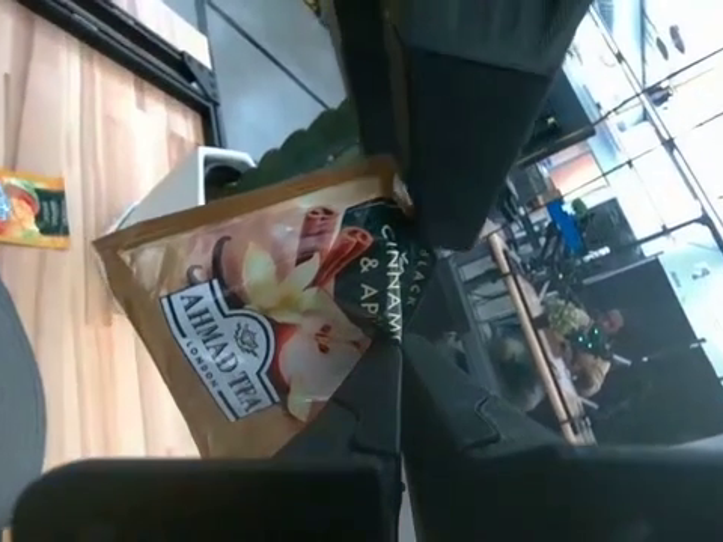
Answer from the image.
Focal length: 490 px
Operator: Quick one: depth of the surface at column 97, row 80?
Robot: 0.539 metres
Operator: Quick one: depth of the pale beige tea packet at column 256, row 307?
Robot: 0.109 metres
Operator: Quick one: depth of the surface at column 88, row 136?
Robot: 0.496 metres
Operator: Quick one: depth of the surface at column 434, row 438?
Robot: 0.074 metres
Operator: Quick one: depth of the surface at column 77, row 39?
Robot: 0.536 metres
